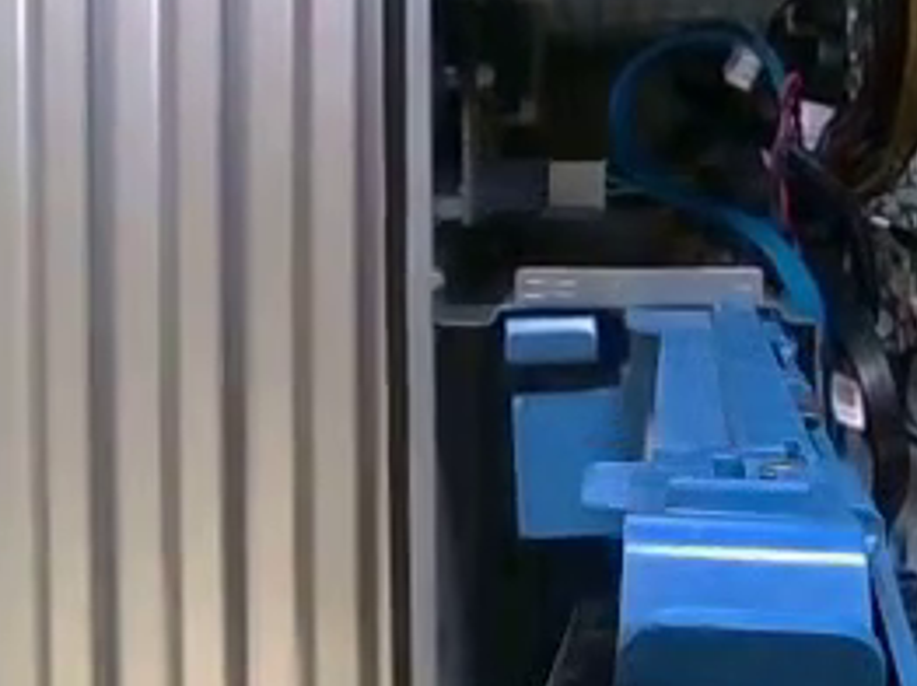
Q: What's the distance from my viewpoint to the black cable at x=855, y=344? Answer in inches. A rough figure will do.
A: 11 in.
